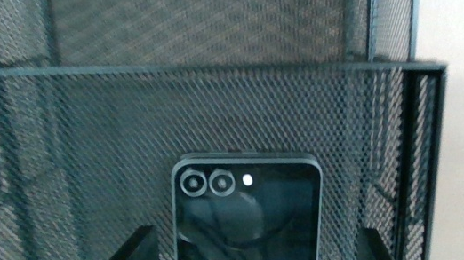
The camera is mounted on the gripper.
(1) The gripper tips — how far from the small squarish black phone? In centimeters, please. Number only.
Solution: 1.3
